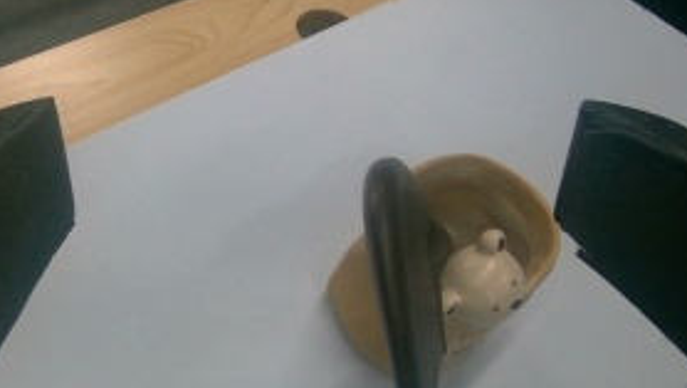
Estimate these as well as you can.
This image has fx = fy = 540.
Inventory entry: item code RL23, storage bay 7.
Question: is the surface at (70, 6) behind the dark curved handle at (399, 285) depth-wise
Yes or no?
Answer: Yes.

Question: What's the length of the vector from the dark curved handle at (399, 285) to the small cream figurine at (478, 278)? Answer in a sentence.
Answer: The segment joining the dark curved handle at (399, 285) and the small cream figurine at (478, 278) has a length of 10.8cm.

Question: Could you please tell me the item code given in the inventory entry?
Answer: The item code in the entry is RL23.

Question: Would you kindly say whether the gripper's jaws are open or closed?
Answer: The gripper's jaws are open, with a wide gap between them.

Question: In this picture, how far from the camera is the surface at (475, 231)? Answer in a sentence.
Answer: The surface at (475, 231) sits 26.2cm from the camera.

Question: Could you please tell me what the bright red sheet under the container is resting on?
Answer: The sheet is pale, not red; it's on a wooden surface.

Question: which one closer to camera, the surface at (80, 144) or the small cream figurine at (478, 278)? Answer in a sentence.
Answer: In the comparison between the surface at (80, 144) and the small cream figurine at (478, 278), the closer to the camera is the small cream figurine at (478, 278).

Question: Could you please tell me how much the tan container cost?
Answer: Sorry, the photo can't show its price.

